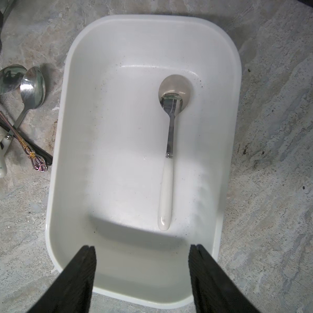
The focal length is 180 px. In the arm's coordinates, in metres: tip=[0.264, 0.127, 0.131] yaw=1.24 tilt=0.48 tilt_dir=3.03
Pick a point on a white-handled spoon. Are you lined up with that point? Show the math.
White-handled spoon: pixel (169, 152)
Spot straight below the gripper: (149, 198)
Gap right in the image ≈ 0.023 m
Gap up in the image ≈ 0.054 m
Image right, in the arm's axes = (cos(yaw), sin(yaw)) = (cos(1.24), sin(1.24)) = (0.325, 0.946)
Image up, in the arm's axes = (-sin(yaw), cos(yaw)) = (-0.946, 0.325)
Move = gap right × image right + gap up × image up = 0.023 × (0.325, 0.946) + 0.054 × (-0.946, 0.325) = (-0.044, 0.039) m
Target = tip + move = (0.264, 0.127) + (-0.044, 0.039) = (0.220, 0.166) m
Length of the move = √((-0.044)² + 0.039²) = 0.059 m
Lined up (within 0.02 m)? 0.059 ≥ 0.02, so no
